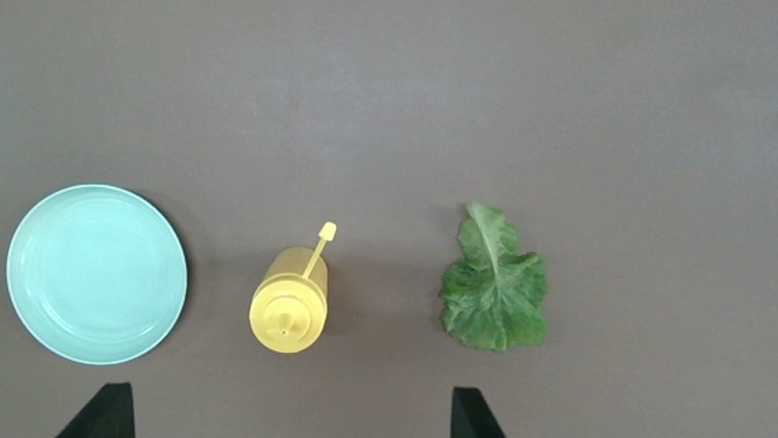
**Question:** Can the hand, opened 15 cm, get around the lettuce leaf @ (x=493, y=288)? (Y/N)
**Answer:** Y

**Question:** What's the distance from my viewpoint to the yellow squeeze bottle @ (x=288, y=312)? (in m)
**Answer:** It's 0.428 m away.

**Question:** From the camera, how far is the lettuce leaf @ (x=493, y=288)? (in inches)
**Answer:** The lettuce leaf @ (x=493, y=288) sits about 22.6 in away.

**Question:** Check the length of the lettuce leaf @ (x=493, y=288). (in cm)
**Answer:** I'd put the lettuce leaf @ (x=493, y=288) at 15.4 cm.

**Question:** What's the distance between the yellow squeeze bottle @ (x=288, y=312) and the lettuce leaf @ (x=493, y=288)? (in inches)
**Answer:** Roughly 9.9 in in a straight line.

